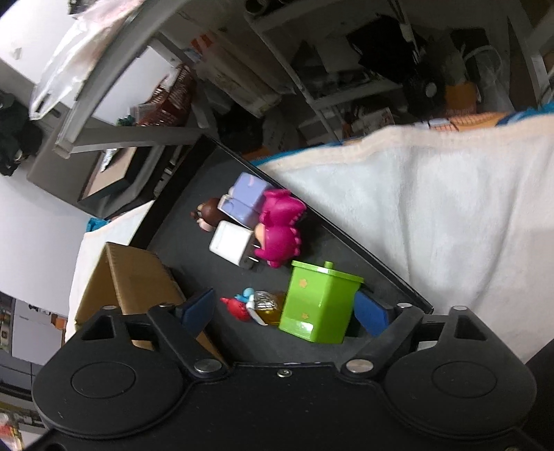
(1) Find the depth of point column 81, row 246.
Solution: ~27.4 in
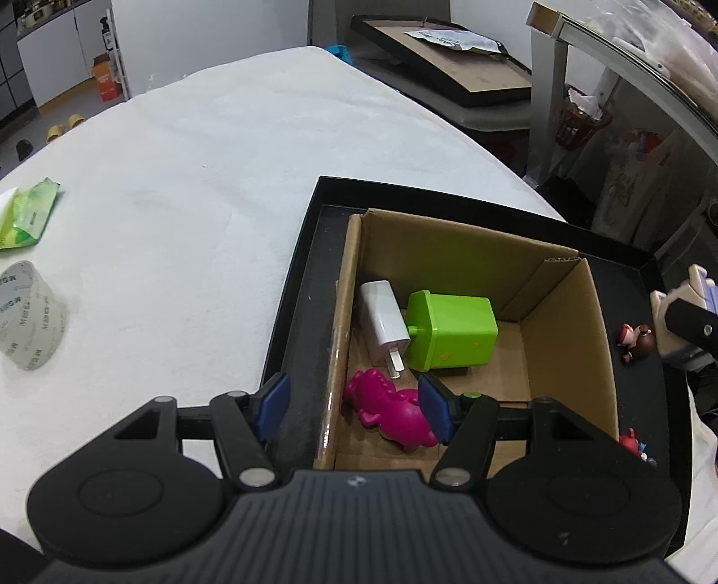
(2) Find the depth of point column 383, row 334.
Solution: ~8.0 in
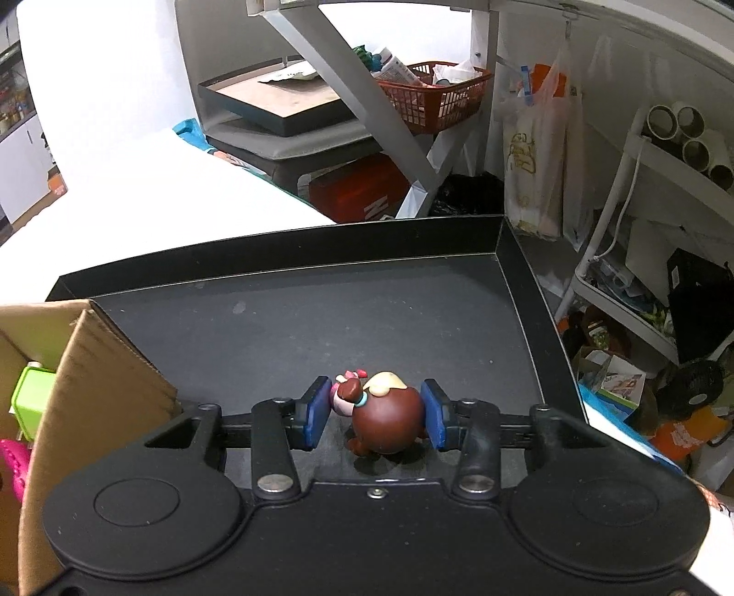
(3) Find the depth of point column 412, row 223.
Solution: ~9.0 in
